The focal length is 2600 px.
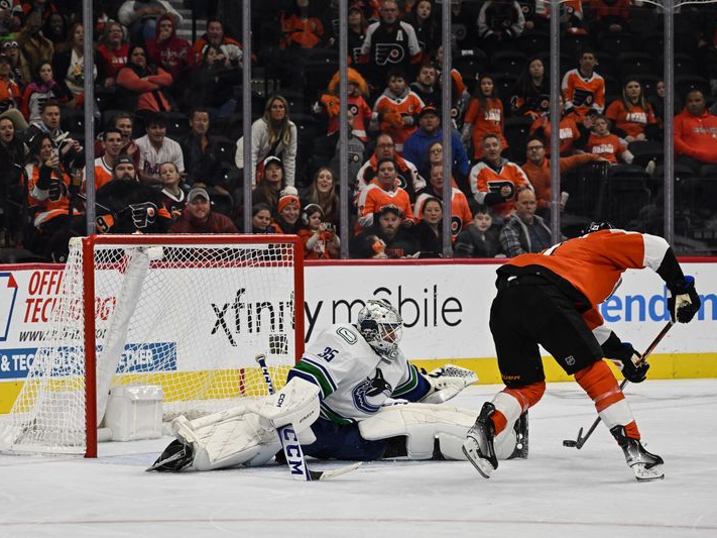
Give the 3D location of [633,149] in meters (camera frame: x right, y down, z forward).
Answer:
(2.20, -0.95, 20.72)

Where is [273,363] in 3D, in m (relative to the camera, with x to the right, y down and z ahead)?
(-0.45, 0.51, 13.89)

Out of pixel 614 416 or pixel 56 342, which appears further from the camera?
pixel 56 342

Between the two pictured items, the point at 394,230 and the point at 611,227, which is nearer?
the point at 611,227

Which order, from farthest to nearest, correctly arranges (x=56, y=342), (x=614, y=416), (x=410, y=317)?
1. (x=410, y=317)
2. (x=56, y=342)
3. (x=614, y=416)

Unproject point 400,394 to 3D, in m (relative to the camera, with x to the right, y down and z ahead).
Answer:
(0.20, 0.58, 11.96)

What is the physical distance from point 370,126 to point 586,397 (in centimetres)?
360

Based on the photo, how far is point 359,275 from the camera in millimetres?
18000

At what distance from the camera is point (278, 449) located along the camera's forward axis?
11.3 m

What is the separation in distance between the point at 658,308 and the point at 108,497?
10.1 meters

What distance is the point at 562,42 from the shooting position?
2048 centimetres

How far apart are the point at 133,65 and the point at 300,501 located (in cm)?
915

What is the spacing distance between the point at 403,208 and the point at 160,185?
2208mm

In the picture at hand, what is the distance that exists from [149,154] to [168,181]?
0.23m

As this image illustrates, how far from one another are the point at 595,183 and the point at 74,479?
10426mm

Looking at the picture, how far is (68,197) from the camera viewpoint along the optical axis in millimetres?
17387

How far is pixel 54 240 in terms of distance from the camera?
56.4 feet

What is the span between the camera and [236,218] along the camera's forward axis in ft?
60.7

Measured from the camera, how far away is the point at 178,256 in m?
14.0

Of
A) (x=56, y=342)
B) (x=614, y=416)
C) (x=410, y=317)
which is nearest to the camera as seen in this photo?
(x=614, y=416)

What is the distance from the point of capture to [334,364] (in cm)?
1068

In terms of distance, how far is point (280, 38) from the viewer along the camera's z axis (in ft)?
62.6
